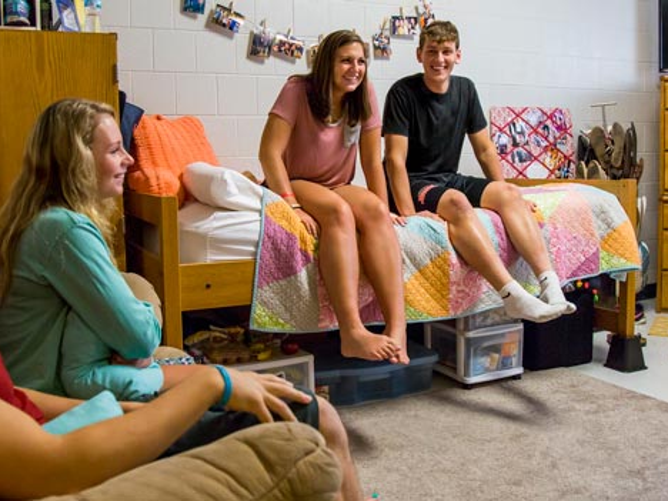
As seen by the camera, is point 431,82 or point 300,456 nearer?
point 300,456

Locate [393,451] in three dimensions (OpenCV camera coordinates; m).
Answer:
(0.18, 0.60, 2.36)

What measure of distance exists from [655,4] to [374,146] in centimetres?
264

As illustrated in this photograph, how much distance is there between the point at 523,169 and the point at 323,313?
2.08 metres

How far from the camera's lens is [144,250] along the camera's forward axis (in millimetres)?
2575

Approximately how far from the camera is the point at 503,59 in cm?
408

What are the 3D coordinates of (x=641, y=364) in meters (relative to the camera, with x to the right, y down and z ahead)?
(1.26, 0.47, 3.23)

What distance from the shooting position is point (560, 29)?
4.28m

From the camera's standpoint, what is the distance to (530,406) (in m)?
2.76

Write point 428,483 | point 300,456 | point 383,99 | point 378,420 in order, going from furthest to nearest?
point 383,99 > point 378,420 > point 428,483 > point 300,456

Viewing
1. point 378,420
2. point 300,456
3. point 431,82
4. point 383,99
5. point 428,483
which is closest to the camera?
point 300,456

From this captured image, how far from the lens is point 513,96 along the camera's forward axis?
4.14 metres

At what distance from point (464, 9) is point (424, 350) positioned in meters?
1.86

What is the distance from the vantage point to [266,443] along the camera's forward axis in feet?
2.88

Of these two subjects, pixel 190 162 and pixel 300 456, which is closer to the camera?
pixel 300 456

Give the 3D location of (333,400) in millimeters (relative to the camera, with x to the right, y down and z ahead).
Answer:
(-2, 533, 2826)

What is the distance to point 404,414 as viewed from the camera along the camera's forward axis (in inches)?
107

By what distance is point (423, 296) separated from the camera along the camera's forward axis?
107 inches

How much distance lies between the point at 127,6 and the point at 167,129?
0.56 meters

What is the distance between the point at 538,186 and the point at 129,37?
1.86 m

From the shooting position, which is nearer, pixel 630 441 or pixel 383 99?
pixel 630 441

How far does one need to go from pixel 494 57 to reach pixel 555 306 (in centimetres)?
186

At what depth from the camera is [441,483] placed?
212 cm
